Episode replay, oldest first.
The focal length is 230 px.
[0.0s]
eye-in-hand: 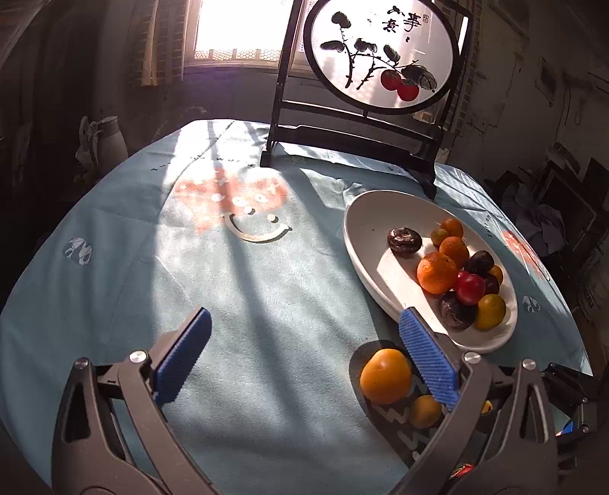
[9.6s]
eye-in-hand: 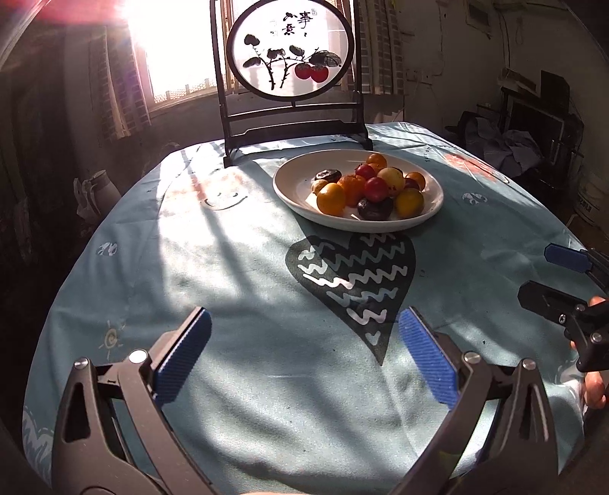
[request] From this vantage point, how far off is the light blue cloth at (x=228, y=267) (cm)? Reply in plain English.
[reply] The light blue cloth at (x=228, y=267) has a depth from the camera of 25.0 cm.
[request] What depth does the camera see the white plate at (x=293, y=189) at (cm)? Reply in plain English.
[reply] The white plate at (x=293, y=189) appears at a camera distance of 35.2 cm.
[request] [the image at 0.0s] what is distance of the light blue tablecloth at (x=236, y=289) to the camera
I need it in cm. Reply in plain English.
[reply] Measured from the camera, the light blue tablecloth at (x=236, y=289) is 19.3 cm away.
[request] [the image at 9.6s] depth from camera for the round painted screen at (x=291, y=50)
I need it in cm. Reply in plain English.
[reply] Measured from the camera, the round painted screen at (x=291, y=50) is 41.7 cm away.
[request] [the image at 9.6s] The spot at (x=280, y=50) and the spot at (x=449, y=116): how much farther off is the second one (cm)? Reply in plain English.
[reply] Compared with the spot at (x=280, y=50), the spot at (x=449, y=116) is farther from the lens by 69.0 cm.
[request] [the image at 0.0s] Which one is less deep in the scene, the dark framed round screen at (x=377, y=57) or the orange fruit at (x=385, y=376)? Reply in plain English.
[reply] Depth-wise, of the dark framed round screen at (x=377, y=57) and the orange fruit at (x=385, y=376), the nearer is the orange fruit.
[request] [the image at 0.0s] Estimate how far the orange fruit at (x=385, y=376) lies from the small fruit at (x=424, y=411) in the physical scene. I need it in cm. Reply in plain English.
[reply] A straight line from the small fruit at (x=424, y=411) to the orange fruit at (x=385, y=376) would be 4.7 cm long.
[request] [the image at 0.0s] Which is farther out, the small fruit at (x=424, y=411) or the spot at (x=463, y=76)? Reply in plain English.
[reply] Of the small fruit at (x=424, y=411) and the spot at (x=463, y=76), the one farther from the camera is the spot at (x=463, y=76).
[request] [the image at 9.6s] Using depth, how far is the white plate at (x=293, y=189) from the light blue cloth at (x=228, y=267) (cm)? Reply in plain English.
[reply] Measured in 3D, the distance from the white plate at (x=293, y=189) to the light blue cloth at (x=228, y=267) is 16.4 cm.
